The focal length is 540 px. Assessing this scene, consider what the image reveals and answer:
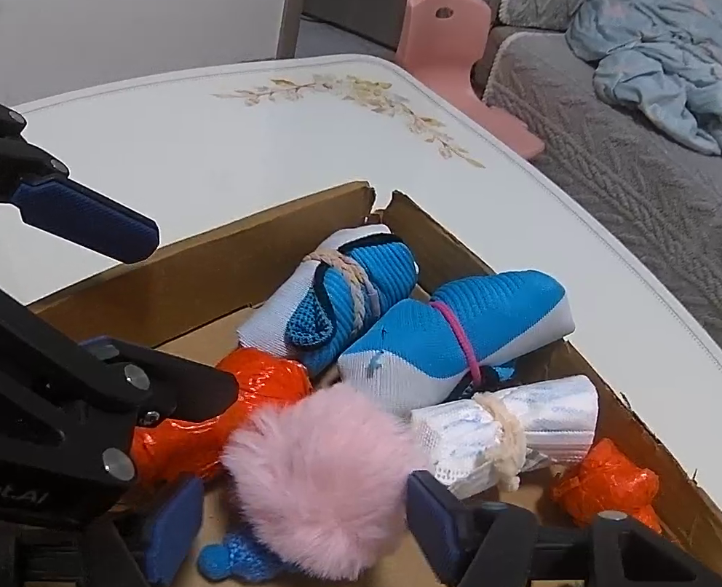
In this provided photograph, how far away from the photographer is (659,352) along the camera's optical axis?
0.292 metres

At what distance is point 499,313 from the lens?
0.194m

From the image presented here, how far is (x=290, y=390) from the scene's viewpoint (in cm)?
17.0

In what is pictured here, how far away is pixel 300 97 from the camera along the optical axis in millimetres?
395

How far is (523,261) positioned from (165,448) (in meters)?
0.235

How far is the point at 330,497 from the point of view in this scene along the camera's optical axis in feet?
0.414

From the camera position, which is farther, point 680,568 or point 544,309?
point 544,309

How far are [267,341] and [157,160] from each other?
17.2cm

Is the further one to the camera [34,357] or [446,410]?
[446,410]

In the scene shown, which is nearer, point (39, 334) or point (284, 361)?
point (39, 334)

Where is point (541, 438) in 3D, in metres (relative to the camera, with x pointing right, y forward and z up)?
(0.063, 0.178, -0.048)

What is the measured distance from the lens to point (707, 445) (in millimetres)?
252

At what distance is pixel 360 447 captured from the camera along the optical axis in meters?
0.128

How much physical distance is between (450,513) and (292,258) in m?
0.152

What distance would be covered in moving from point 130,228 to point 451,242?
0.439 ft

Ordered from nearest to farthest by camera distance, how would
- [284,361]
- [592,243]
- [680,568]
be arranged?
[680,568]
[284,361]
[592,243]

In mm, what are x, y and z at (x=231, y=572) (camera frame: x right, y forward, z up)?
(-39, 147, -84)

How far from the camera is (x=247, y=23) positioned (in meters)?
1.146

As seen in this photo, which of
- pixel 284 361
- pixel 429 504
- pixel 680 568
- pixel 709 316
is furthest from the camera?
pixel 709 316

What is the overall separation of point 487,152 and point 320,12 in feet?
5.534

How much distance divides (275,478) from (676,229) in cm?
88.8

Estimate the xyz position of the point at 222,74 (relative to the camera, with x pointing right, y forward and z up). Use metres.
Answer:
(-0.105, 0.400, 0.177)

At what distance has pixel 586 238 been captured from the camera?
1.148ft
